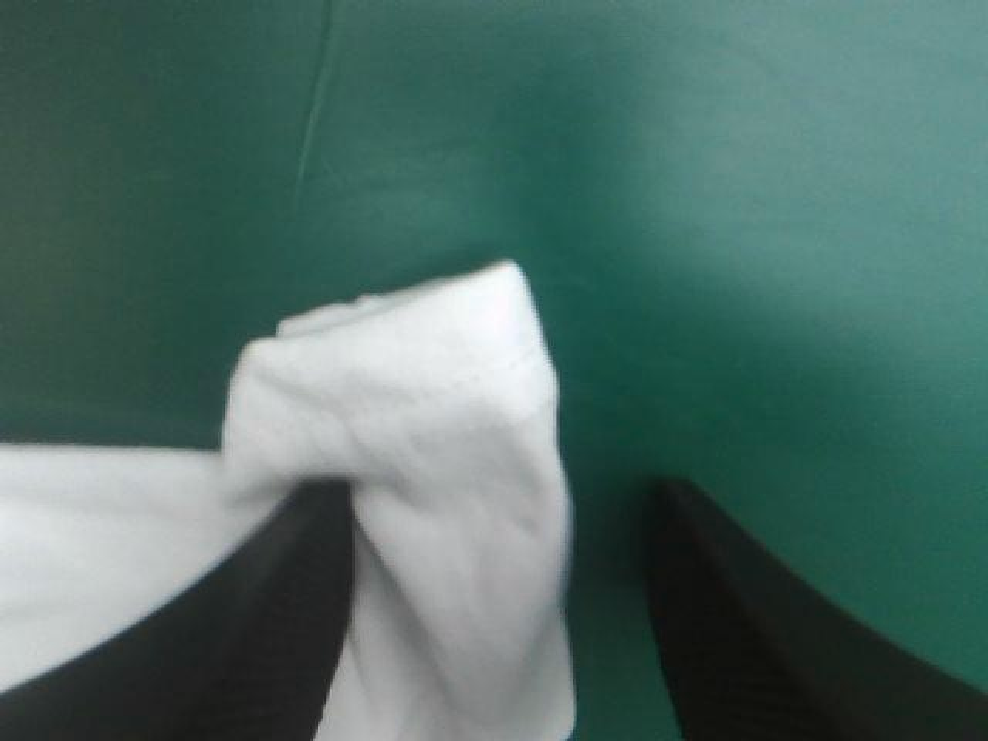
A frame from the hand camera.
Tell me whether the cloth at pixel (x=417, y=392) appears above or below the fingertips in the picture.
The cloth at pixel (x=417, y=392) appears above the fingertips in the picture.

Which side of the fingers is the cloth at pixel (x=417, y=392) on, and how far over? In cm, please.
Roughly 1.2 cm left for the cloth at pixel (x=417, y=392).

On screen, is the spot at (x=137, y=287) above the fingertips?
Yes.

